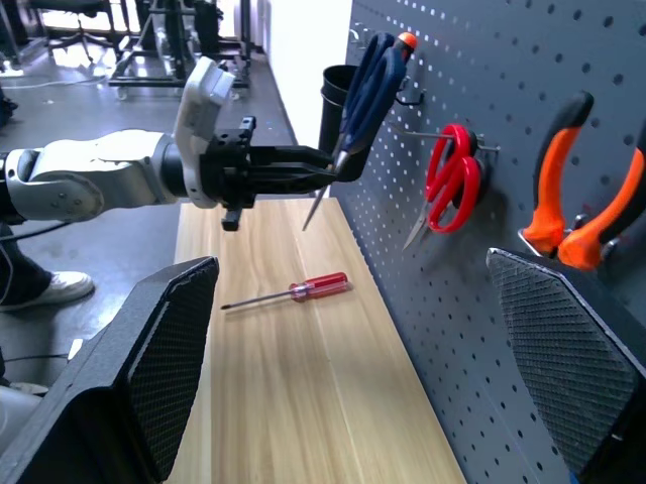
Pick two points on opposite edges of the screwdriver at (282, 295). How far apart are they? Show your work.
True span ≈ 17.4 cm
Edge pixels: (223, 309), (347, 280)
Span in the image = √((347 − 223)² + (309 − 280)²) = 127 px
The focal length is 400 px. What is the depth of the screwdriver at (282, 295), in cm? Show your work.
Depth = focal length × true span ÷ span in the image = 400 × 17.4 ÷ 127 = 54.8 cm
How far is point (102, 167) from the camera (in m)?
0.34
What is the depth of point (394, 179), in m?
0.53
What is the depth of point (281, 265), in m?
0.60
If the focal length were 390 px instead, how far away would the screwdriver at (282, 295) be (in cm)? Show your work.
Depth = focal length × true span ÷ span in the image = 390 × 17.4 ÷ 127 = 53.4 cm
